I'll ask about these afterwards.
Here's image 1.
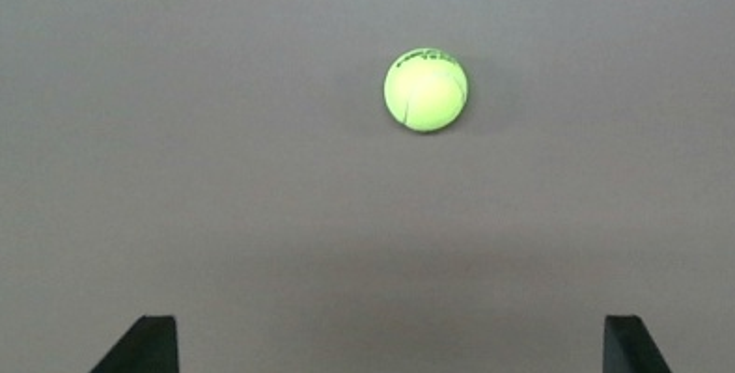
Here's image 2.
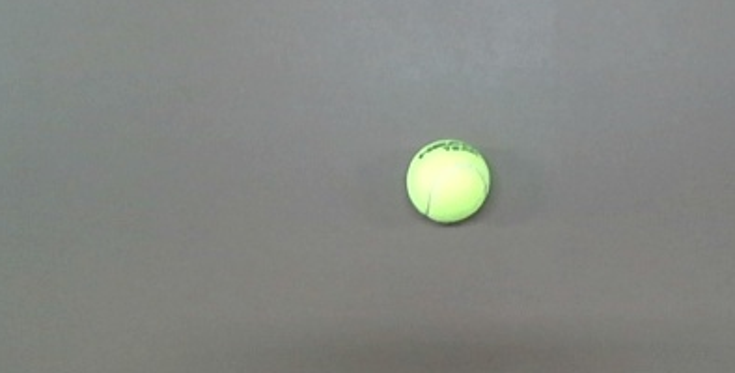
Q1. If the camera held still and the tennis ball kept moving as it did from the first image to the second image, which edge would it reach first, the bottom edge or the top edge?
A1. The bottom edge

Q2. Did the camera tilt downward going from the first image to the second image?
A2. No

